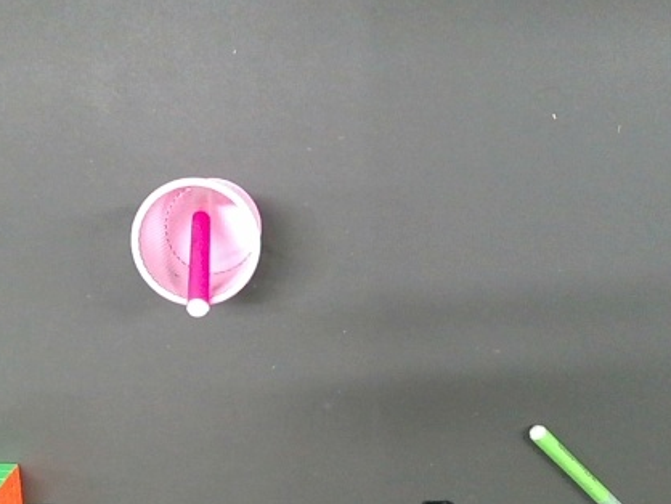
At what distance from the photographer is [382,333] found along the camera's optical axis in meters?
0.55

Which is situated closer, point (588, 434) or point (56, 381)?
point (56, 381)

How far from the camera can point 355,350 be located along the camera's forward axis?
550mm

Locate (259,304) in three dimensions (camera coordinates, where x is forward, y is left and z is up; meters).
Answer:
(0.537, 0.067, -0.046)

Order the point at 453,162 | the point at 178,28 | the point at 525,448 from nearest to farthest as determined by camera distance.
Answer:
the point at 178,28 < the point at 453,162 < the point at 525,448

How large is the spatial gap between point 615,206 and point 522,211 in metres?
0.08

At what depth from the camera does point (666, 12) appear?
0.53 meters

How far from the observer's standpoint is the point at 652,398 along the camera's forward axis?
57.7 cm

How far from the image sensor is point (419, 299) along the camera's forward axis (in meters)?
0.55

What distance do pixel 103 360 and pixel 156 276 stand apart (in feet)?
0.47

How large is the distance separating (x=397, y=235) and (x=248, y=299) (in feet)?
0.46

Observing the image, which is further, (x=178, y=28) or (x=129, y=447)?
(x=129, y=447)

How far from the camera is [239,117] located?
1.682 feet

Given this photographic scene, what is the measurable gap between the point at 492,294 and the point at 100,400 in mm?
362

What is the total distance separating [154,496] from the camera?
0.56 m

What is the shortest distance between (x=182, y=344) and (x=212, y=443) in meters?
0.10

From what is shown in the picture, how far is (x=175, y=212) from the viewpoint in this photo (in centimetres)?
51.3

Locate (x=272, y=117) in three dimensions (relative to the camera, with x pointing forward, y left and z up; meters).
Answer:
(0.515, 0.052, 0.108)

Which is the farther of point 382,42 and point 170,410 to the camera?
point 170,410

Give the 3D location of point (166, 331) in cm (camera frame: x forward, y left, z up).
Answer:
(53.5, 14.9, -7.0)

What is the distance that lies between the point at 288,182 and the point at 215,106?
3.31 inches

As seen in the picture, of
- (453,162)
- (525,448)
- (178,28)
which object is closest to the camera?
(178,28)

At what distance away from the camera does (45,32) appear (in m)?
0.49
